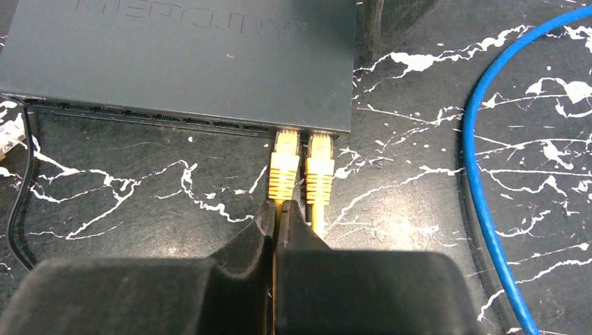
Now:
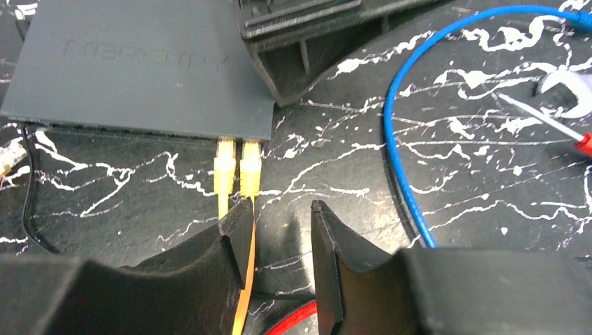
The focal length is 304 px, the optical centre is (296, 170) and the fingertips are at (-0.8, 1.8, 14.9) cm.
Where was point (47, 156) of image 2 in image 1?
[28, 155]
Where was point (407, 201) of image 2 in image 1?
[489, 245]
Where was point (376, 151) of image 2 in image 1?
[450, 177]
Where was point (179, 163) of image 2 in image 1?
[198, 176]
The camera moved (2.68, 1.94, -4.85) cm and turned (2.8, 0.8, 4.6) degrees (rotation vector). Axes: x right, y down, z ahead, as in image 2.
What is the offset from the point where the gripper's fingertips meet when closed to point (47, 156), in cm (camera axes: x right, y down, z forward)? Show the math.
Same point in image 1: (28, 155)
Lens distortion: small
Without the rotation = (28, 155) rotated by (-2.8, -0.8, -4.6) degrees = (20, 192)
Disparity in y = 192 - 156 = 36 px
Pixels from centre = 192 - 170 = 22 px
Depth = (focal length * move down - pixels from centre * move ahead) / disparity = (304 * 1.94 - 22 * (-4.85)) / 36 = (589.76 - (-106.7)) / 36 = 696.46 / 36 = 19.3 cm
Right of the camera: about -16.0 cm
Down from the camera: about -0.9 cm
Offset = (right, down, depth) - fingertips = (-16.0, -0.9, 19.3) - (-0.8, 1.8, 14.9) = (-15.2, -2.7, 4.4) cm
Would closing now pinch that exact spot? no
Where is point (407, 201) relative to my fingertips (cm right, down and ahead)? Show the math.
Same point in image 1: (489, 245)
Lens distortion: small
Without the rotation = (489, 245) rotated by (-2.8, -0.8, -4.6) degrees = (491, 244)
Disparity in x = 491 - 407 = 84 px
Pixels from centre = 491 - 296 = 195 px
Depth = (focal length * move right - pixels from centre * move ahead) / disparity = (304 * 2.68 - 195 * (-4.85)) / 84 = (814.72 - (-945.75)) / 84 = 1760.47 / 84 = 21.0 cm
Right of the camera = (x - centre x) * depth / focal length = (407 - 296) * 21.0 / 304 = 7.7 cm
Down from the camera = (y - centre y) * depth / focal length = (201 - 170) * 21.0 / 304 = 2.1 cm
Offset = (right, down, depth) - fingertips = (7.7, 2.1, 21.0) - (-0.8, 1.8, 14.9) = (8.5, 0.3, 6.1) cm
Would closing now pinch that exact spot? no
